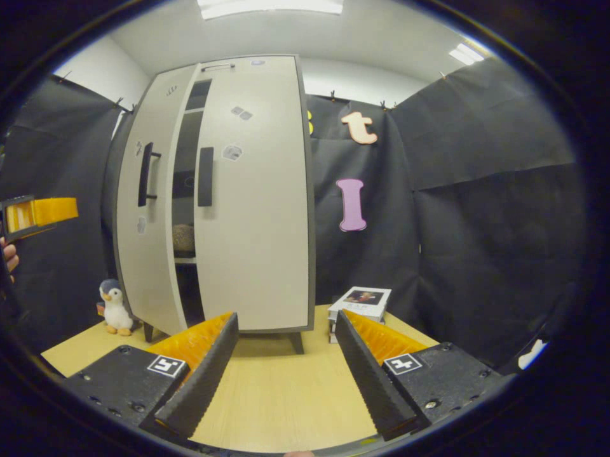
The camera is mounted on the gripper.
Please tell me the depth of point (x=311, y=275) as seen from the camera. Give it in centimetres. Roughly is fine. 46 cm
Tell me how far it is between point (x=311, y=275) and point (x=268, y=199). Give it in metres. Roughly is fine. 0.22 m
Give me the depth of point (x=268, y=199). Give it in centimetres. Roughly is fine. 43 cm
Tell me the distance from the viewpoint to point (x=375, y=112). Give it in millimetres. 1086 mm
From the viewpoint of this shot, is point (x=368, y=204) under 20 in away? no
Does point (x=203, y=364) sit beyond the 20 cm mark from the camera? no
